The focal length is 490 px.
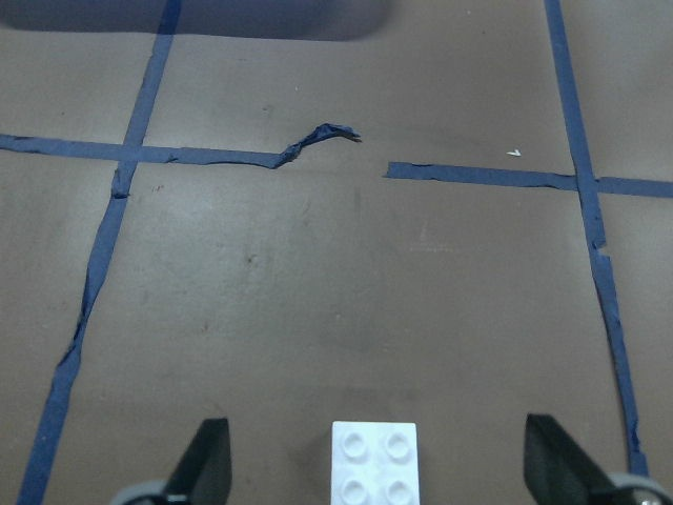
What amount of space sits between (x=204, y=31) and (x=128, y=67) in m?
0.050

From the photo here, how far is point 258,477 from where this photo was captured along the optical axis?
0.195 m

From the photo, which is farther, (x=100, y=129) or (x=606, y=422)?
(x=100, y=129)

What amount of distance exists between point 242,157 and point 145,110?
63 mm

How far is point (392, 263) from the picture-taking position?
0.772 ft

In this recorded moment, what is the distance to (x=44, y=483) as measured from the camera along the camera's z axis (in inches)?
7.52

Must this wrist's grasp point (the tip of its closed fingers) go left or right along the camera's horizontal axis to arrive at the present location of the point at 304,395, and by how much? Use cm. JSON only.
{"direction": "left", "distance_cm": 2.6}

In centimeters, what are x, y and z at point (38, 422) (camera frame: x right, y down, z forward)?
(-12.4, 7.0, 20.1)

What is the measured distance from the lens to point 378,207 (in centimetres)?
24.8

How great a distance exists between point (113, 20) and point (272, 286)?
0.667 feet

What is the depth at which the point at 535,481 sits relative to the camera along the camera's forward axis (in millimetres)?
139

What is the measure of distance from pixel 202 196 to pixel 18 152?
103 mm

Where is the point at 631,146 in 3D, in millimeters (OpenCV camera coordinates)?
(161, -58, 269)

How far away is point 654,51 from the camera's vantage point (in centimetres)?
30.1

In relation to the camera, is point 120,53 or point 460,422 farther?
point 120,53

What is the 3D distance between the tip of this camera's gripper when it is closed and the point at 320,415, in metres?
0.050

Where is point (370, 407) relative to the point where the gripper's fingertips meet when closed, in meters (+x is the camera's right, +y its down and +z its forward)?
(0.002, 0.008, 0.047)

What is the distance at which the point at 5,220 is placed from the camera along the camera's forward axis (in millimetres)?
239

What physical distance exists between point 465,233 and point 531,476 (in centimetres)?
12.7

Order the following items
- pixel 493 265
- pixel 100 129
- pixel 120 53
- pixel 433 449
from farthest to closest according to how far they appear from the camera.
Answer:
pixel 120 53, pixel 100 129, pixel 493 265, pixel 433 449

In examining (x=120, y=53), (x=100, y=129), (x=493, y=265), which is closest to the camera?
(x=493, y=265)

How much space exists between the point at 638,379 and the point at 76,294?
0.839ft

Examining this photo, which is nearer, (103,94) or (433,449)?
(433,449)

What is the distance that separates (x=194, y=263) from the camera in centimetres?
23.2

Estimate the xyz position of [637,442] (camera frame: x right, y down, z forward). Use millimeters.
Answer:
(125, 80, 204)

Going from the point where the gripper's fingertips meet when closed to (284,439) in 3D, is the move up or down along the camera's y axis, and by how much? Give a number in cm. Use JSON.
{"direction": "down", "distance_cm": 1.9}

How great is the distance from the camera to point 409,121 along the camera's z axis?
10.70 inches
